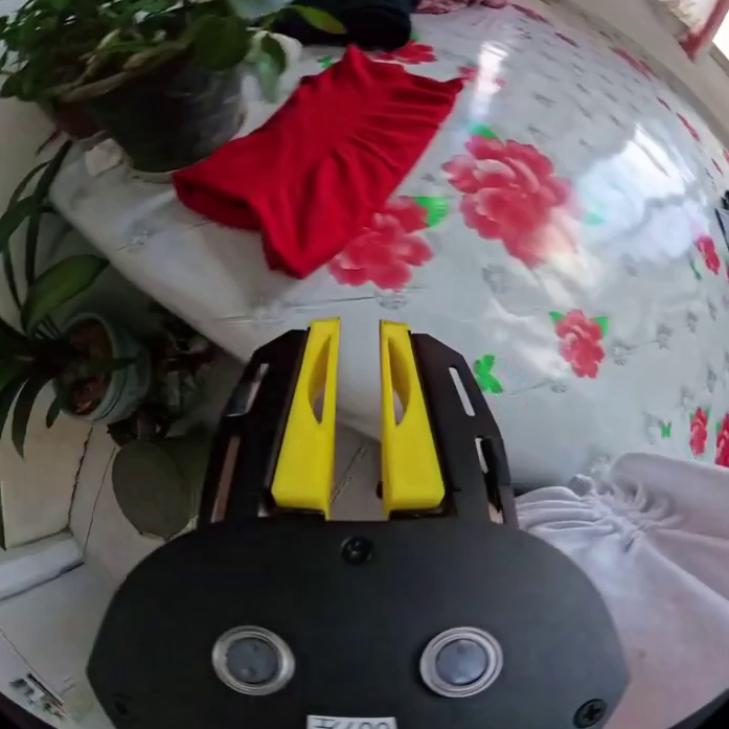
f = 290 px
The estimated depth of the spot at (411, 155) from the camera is 25.4 centimetres.
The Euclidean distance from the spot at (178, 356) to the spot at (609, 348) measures 96.0 centimetres.
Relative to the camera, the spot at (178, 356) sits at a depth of 76.6 centimetres.
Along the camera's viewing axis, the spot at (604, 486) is 23.7 centimetres out.
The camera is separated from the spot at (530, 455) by 23.7 centimetres.
